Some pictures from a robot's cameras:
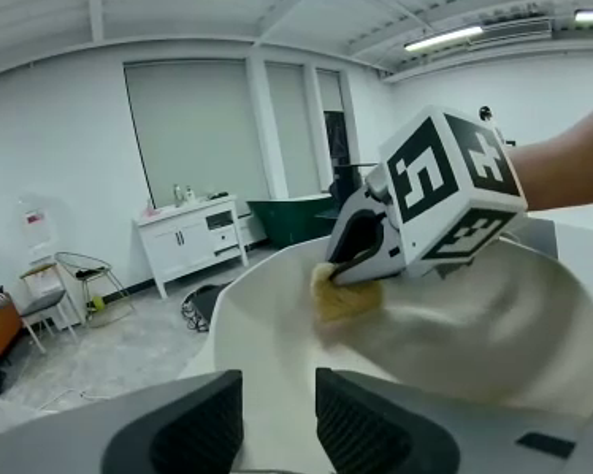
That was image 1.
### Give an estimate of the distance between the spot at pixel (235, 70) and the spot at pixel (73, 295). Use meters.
~3.29 meters

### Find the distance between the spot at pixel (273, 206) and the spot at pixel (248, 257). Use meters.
~0.69 meters

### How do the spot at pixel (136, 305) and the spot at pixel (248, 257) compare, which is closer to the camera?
the spot at pixel (136, 305)

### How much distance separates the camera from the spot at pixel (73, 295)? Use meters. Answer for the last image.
~1.71 meters

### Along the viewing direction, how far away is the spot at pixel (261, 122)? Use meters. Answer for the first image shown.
~3.05 meters

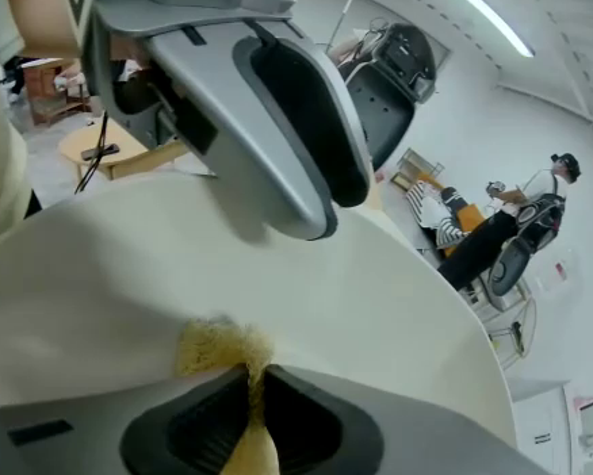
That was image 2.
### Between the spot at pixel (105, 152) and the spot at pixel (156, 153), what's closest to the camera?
the spot at pixel (105, 152)

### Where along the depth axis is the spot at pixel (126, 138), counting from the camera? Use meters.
~0.77 meters

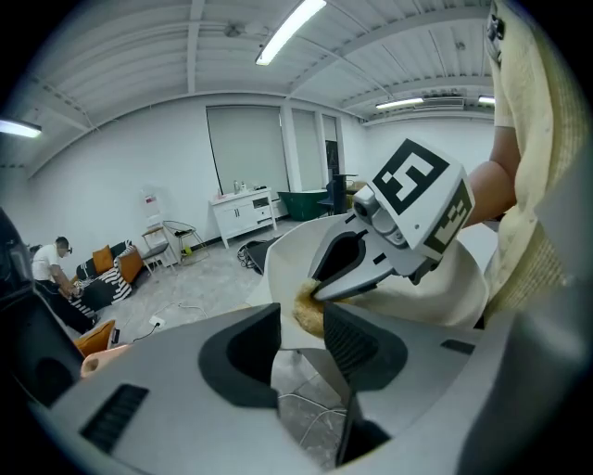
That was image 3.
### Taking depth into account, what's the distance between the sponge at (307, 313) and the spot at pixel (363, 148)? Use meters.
~5.43 meters

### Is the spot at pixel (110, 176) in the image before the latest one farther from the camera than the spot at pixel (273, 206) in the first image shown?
no

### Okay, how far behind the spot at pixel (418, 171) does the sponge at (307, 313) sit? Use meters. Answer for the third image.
~0.07 meters

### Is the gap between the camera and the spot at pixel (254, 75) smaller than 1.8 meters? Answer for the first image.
no

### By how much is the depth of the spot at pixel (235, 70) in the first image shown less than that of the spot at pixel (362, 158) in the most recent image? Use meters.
1.32 meters

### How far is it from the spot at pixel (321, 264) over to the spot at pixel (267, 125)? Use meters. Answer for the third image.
~3.40 meters

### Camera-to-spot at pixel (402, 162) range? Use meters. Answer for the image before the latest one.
~3.75 meters

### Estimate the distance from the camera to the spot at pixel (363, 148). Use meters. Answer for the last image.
~4.05 meters

